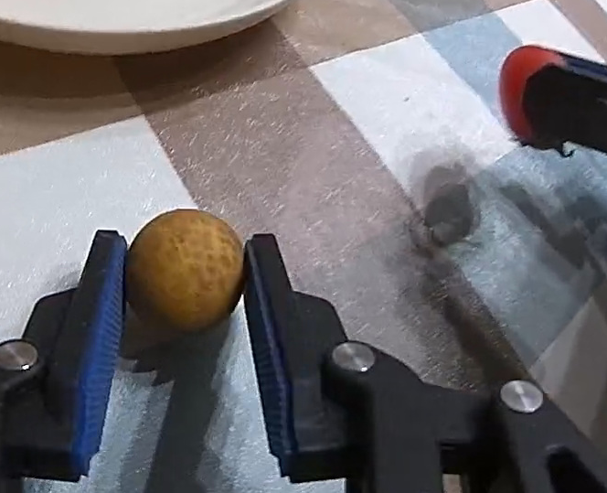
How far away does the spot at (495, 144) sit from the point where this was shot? Approx. 10.5 inches
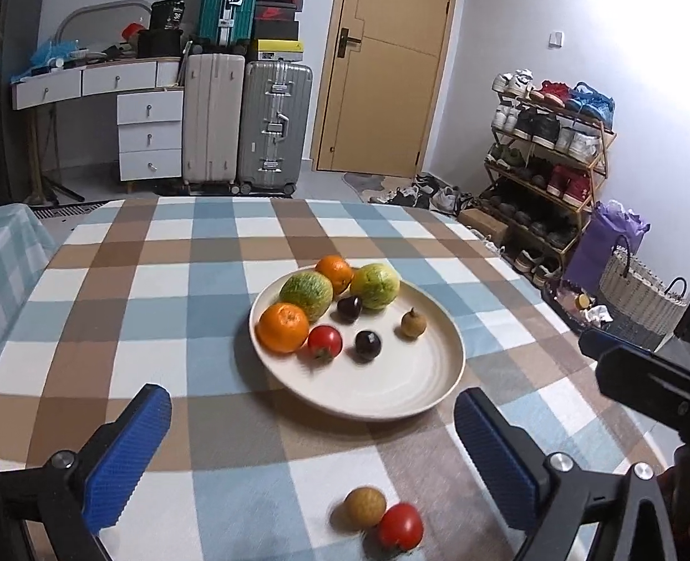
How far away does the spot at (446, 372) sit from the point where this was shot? Approx. 14.4 inches
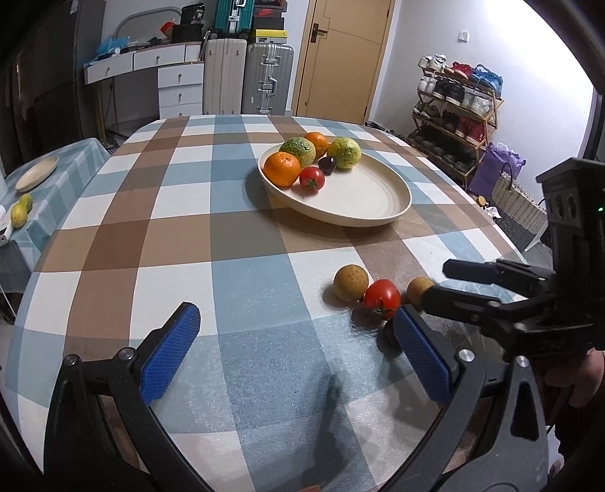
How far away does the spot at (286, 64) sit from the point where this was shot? Approx. 66.4 inches
